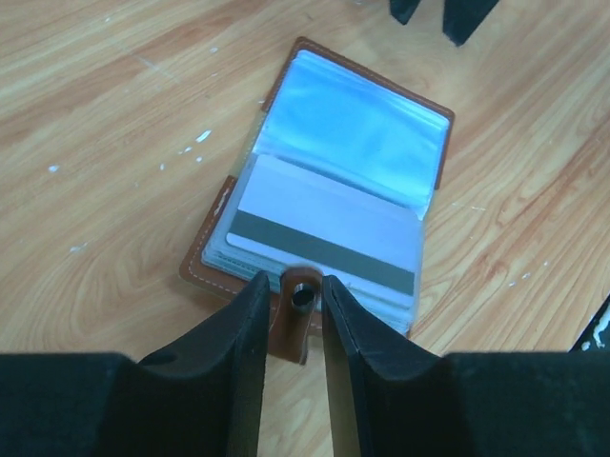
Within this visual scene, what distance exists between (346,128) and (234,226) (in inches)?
3.12

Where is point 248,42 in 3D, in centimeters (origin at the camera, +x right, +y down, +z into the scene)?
(-3.2, -10.5, 23.2)

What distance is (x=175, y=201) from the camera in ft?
0.638

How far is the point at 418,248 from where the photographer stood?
0.663 ft

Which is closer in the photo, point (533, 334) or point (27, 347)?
point (27, 347)

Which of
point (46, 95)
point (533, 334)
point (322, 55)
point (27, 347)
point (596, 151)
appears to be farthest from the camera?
point (596, 151)

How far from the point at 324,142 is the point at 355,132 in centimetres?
1.8

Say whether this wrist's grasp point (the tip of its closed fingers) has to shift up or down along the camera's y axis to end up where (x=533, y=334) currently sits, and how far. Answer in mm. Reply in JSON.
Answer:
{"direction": "down", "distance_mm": 36}

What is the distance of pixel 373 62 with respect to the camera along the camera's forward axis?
250 mm

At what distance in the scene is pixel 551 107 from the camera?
275 mm

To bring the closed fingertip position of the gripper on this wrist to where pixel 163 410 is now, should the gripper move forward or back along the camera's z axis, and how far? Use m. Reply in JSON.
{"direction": "back", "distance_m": 0.104}

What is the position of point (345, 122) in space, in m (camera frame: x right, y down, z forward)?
(0.021, -0.055, 0.214)

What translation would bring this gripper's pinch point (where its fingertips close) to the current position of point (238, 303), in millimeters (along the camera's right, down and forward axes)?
(-15, 1, -35)

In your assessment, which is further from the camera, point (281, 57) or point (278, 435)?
point (281, 57)

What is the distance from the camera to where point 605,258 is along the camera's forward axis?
0.808 ft

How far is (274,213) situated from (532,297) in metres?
0.150

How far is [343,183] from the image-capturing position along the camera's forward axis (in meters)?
0.204

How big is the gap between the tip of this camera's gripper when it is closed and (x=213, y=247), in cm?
4.9

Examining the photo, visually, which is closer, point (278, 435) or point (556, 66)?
point (278, 435)

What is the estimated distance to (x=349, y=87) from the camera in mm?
220

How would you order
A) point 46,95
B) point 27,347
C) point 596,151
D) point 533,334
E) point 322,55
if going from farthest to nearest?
point 596,151 > point 322,55 > point 533,334 > point 46,95 > point 27,347

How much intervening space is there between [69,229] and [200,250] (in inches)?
2.28

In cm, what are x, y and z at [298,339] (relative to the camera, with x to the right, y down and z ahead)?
(-0.3, 4.5, 16.6)

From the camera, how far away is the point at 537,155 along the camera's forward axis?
0.848ft

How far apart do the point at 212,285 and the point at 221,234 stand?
0.074 feet

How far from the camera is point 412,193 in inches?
8.31

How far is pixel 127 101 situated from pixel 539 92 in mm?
259
